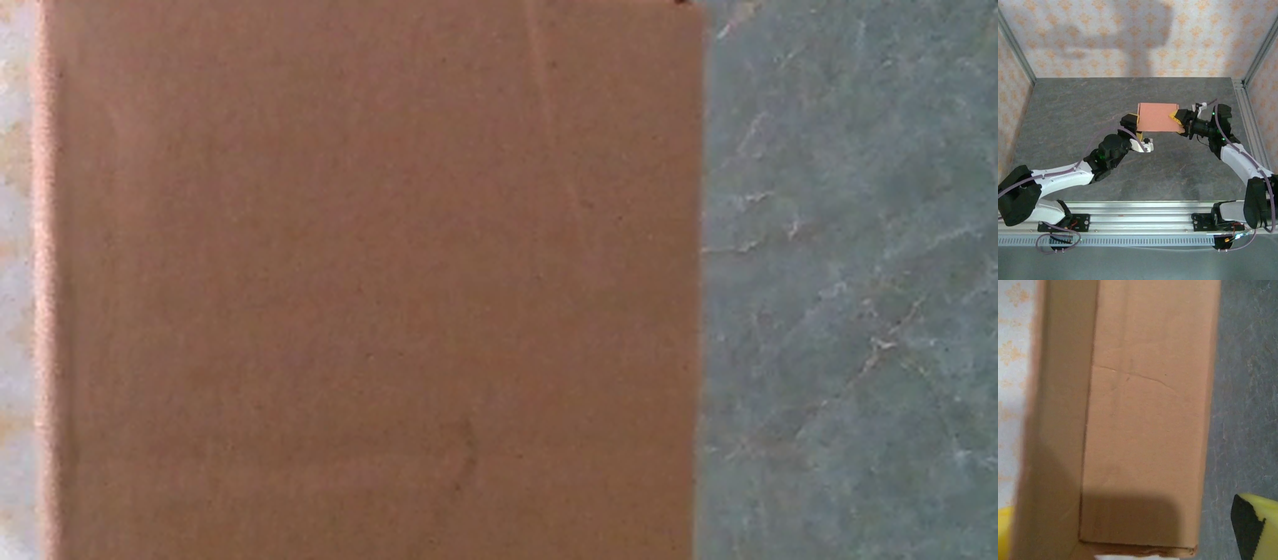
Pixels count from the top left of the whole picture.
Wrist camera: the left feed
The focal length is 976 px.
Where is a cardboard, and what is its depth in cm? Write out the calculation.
Location: (363, 441)
Opposite edges: (45, 411), (694, 420)
Size in pixels = sqrt((694 - 45)^2 + (420 - 411)^2) = 649 px
Physical size ≈ 4.1 cm
Distance = focal length * physical size / size in pixels = 976 * 4.1 / 649 = 6.2 cm
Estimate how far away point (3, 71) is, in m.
0.795
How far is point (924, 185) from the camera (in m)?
0.335
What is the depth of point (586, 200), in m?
0.062
